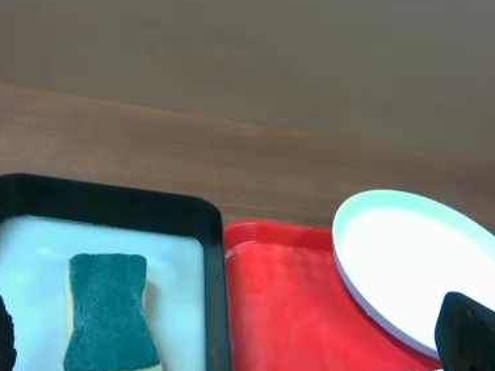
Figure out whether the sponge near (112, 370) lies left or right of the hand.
left
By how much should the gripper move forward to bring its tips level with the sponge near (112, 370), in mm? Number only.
85
